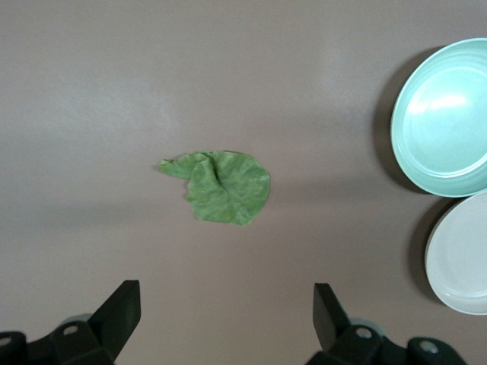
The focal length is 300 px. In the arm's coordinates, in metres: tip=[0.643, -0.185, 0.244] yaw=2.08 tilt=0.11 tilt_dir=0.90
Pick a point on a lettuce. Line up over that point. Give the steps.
Lettuce: pixel (221, 185)
Where the gripper would land: (230, 197)
Error right in the picture ≈ -0.012 m
Error up in the picture ≈ 0.017 m
Picture right, in the arm's axes = (cos(yaw), sin(yaw)) = (cos(2.08), sin(2.08)) = (-0.487, 0.873)
Picture up, in the arm's axes = (-sin(yaw), cos(yaw)) = (-0.873, -0.487)
Move = error right × picture right + error up × picture up = -0.012 × (-0.487, 0.873) + 0.017 × (-0.873, -0.487) = (-0.009, -0.019) m
New position = tip + move = (0.643, -0.185) + (-0.009, -0.019) = (0.634, -0.204) m
Distance to move = √((-0.009)² + (-0.019)²) = 0.021 m
Already lined up (within 0.02 m)? 0.021 ≥ 0.02, so no
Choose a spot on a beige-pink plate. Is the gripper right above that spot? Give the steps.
Beige-pink plate: pixel (464, 258)
Where the gripper would land: (230, 197)
Error right in the picture ≈ 0.344 m
Error up in the picture ≈ -0.103 m
Picture right, in the arm's axes = (cos(yaw), sin(yaw)) = (cos(2.08), sin(2.08)) = (-0.487, 0.873)
Picture up, in the arm's axes = (-sin(yaw), cos(yaw)) = (-0.873, -0.487)
Move = error right × picture right + error up × picture up = 0.344 × (-0.487, 0.873) + (-0.103) × (-0.873, -0.487) = (-0.078, 0.350) m
New position = tip + move = (0.643, -0.185) + (-0.078, 0.350) = (0.565, 0.165) m
Distance to move = √((-0.078)² + 0.350²) = 0.359 m
Lined up (within 0.02 m)? 0.359 ≥ 0.02, so no
